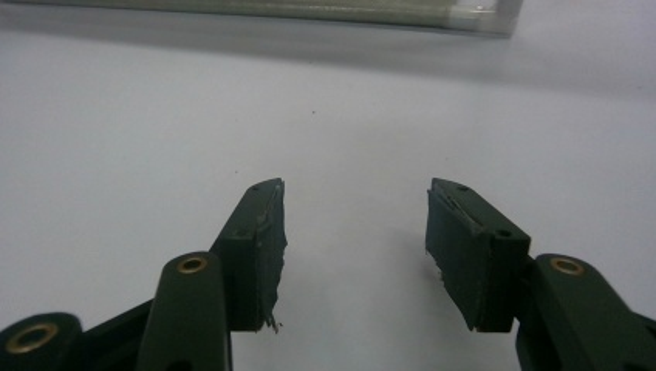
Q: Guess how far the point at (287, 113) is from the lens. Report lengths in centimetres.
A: 17.1 cm
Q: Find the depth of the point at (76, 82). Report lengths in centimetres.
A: 22.1 cm
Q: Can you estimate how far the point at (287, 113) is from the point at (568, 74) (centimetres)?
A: 13.4 cm
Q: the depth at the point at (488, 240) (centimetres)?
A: 6.9 cm
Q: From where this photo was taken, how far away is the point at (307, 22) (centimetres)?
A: 21.4 cm
